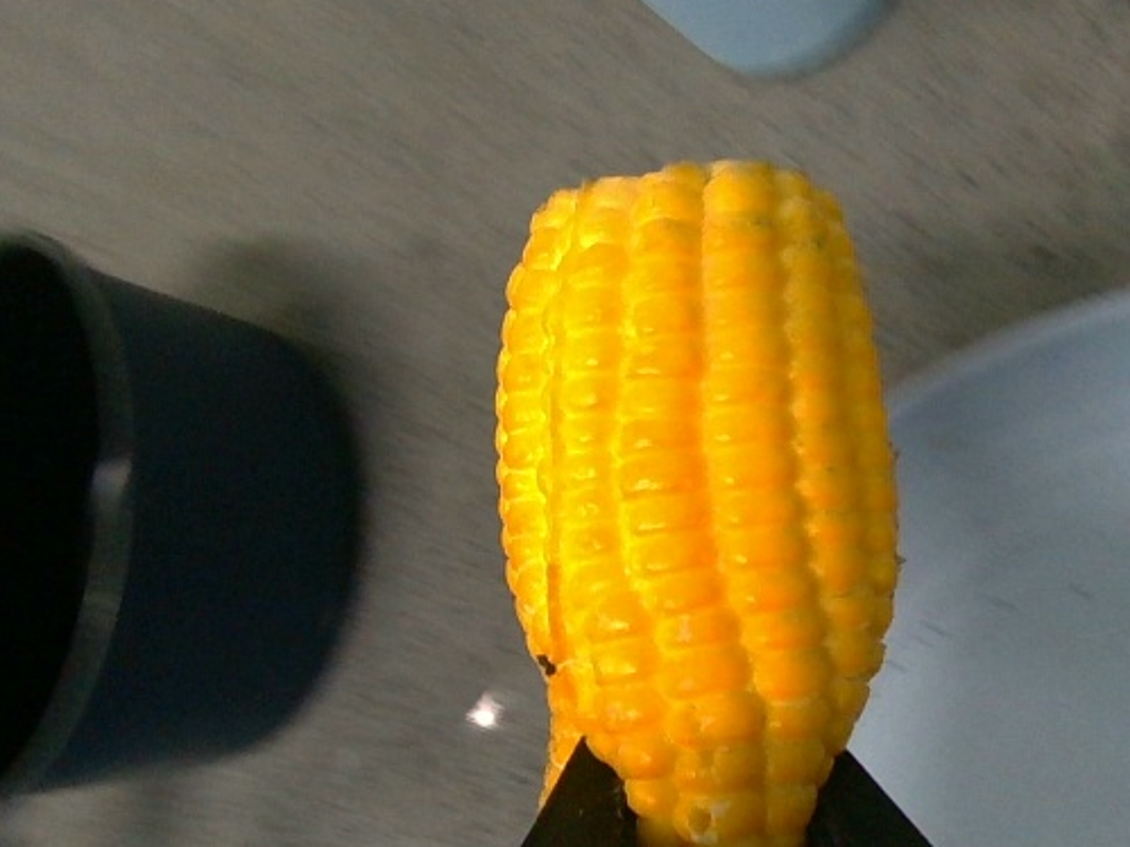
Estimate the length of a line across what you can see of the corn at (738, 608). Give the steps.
Actual size ≈ 3.5 cm
Edge pixels: (522, 623), (890, 598)
Apparent size = sqrt((890 - 522)^2 + (623 - 598)^2) = 369 px
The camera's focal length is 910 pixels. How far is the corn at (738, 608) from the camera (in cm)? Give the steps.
Depth = focal length * actual size / apparent size = 910 * 3.5 / 369 = 8.6 cm
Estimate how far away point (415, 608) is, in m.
0.274
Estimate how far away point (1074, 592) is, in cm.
16.9
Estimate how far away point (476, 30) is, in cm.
28.9
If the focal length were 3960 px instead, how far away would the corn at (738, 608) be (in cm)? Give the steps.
Depth = focal length * actual size / apparent size = 3960 * 3.5 / 369 = 37.6 cm
